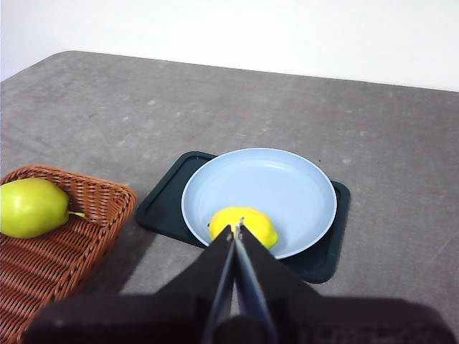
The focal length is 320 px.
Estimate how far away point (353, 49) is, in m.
0.661
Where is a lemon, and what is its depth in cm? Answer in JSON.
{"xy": [259, 226], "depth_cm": 34.8}
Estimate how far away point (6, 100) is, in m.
0.735
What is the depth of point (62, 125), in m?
0.639
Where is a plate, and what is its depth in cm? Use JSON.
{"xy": [265, 183], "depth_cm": 46.2}
